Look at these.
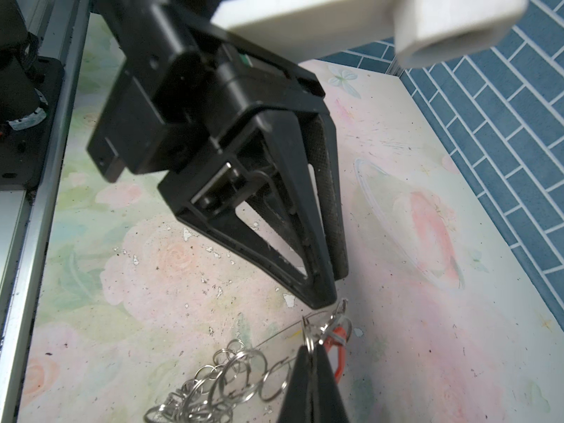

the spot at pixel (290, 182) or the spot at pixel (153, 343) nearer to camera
The closer one is the spot at pixel (290, 182).
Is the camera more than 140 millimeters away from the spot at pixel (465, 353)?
Yes.
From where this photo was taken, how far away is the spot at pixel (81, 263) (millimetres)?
Estimated at 258 millimeters.
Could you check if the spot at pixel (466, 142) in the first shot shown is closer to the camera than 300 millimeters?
No.
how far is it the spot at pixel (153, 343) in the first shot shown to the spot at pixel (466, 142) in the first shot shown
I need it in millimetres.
Roughly 698 millimeters in a straight line.
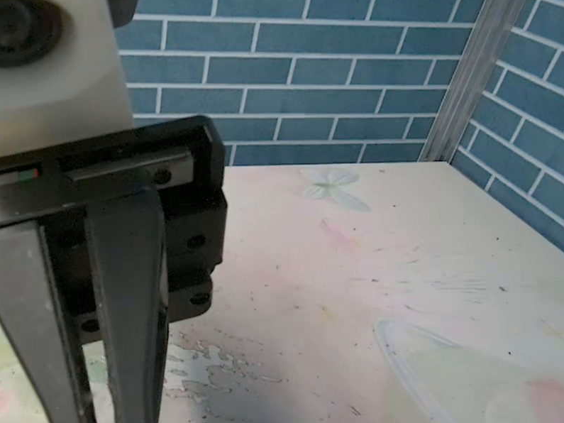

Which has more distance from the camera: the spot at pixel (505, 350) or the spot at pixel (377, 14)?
Probably the spot at pixel (377, 14).
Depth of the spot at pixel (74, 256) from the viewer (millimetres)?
Its depth is about 121 millimeters.
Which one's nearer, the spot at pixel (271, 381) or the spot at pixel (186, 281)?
The spot at pixel (186, 281) is closest.
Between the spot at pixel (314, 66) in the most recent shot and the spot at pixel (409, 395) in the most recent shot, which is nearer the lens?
the spot at pixel (409, 395) in the most recent shot
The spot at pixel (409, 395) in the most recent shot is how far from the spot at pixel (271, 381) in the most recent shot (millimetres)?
I get 113 millimeters.
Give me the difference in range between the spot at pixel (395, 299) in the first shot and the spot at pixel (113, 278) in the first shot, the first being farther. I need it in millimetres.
I'd say 58 millimeters.
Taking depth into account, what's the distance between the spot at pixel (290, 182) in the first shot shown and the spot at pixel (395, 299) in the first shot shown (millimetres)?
Approximately 311 millimeters.
